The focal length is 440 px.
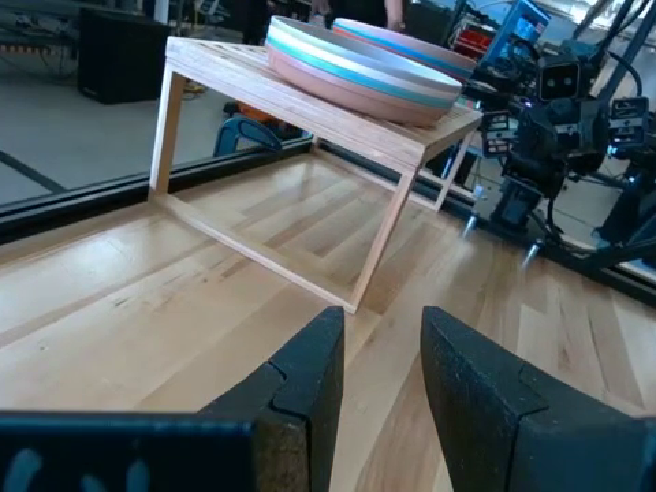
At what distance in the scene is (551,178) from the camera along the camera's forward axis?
658 mm

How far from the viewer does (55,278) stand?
1.125 ft

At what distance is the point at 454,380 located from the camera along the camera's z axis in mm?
81

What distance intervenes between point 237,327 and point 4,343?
0.487 feet

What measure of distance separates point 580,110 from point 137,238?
512 mm

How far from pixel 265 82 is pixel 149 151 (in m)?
2.691

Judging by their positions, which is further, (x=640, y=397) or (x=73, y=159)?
(x=73, y=159)

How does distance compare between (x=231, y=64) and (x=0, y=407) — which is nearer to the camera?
(x=0, y=407)

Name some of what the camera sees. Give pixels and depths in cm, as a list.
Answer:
- shelf (276, 163): 71.3 cm

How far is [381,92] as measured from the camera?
1.117 ft

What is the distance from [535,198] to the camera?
0.687 metres

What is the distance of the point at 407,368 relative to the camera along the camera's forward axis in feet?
1.219

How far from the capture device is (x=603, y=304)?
0.613 m

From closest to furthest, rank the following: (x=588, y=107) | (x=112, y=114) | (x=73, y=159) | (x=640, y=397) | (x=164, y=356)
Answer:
(x=164, y=356) < (x=640, y=397) < (x=588, y=107) < (x=73, y=159) < (x=112, y=114)

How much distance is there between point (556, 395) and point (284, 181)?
2.016ft

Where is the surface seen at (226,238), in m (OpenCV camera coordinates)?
(-0.103, -0.008, 0.457)

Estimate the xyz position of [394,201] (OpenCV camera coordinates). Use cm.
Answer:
(5.6, -3.7, 37.1)

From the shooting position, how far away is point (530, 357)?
43.8cm
